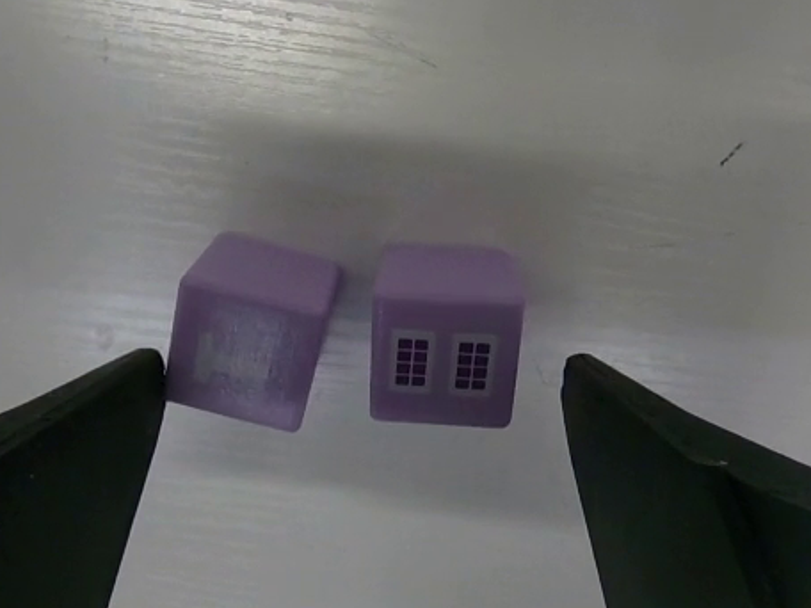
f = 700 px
[request] So in this frame, is the gripper off to the right or the left of the light-purple windowed block at <255, 299>?
[reply] right
[request] is the purple cube at <449, 310> on the right or left of the robot hand in this shot?
[reply] right
